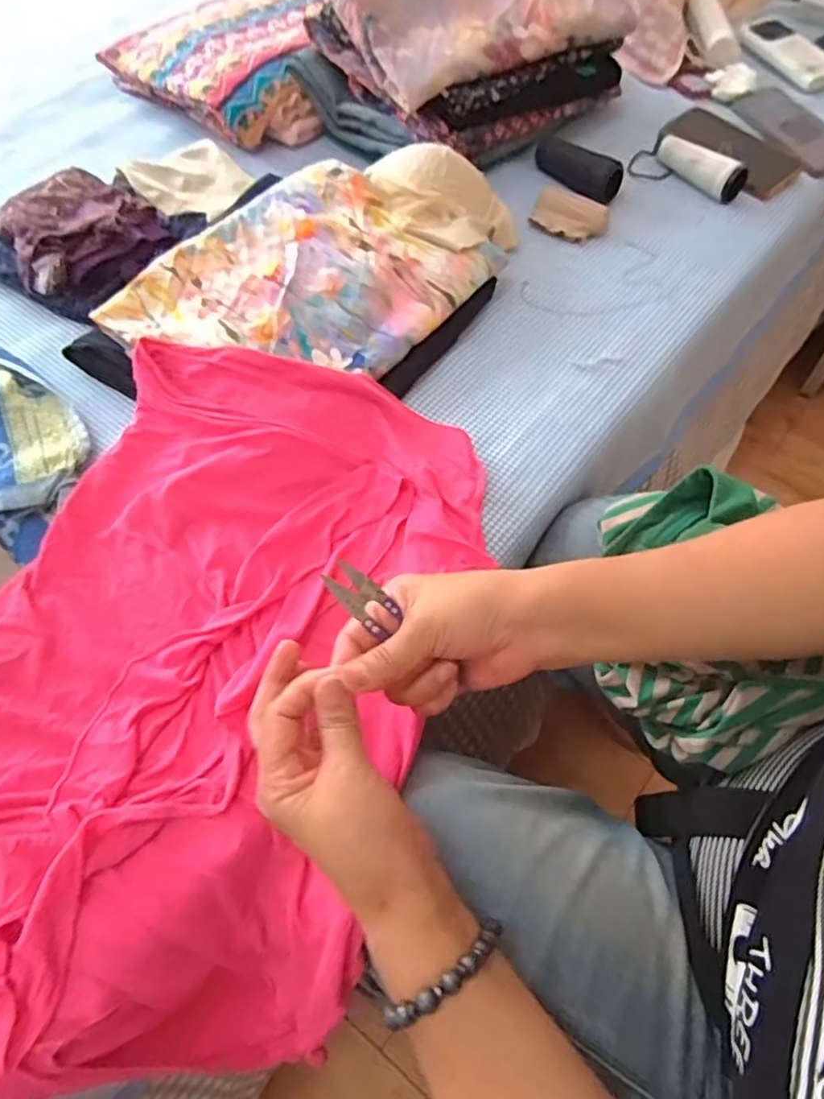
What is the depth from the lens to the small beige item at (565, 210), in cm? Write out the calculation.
Edges: (535, 203), (605, 231)
Real size across the line of sight ≈ 8.2 cm
Apparent size = √((605 - 535)² + (231 - 203)²) = 75 px
Focal length ≈ 620 px
Depth = focal length × real size / apparent size = 620 × 8.2 / 75 = 67.8 cm
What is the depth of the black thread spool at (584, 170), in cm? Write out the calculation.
Edges: (534, 152), (620, 187)
Real size across the line of sight ≈ 10.5 cm
Apparent size = √((620 - 534)² + (187 - 152)²) = 93 px
Depth = focal length × real size / apparent size = 620 × 10.5 / 93 = 70.0 cm
